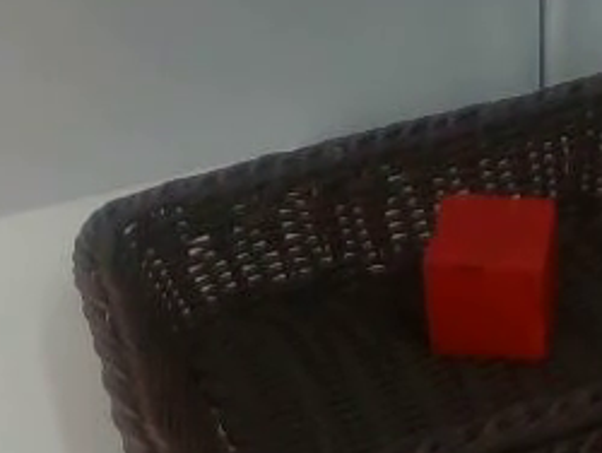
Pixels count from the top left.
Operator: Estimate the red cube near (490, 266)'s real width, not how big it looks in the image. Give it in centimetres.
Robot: About 5.2 centimetres.
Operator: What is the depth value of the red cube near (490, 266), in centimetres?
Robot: 57.9 centimetres or so.
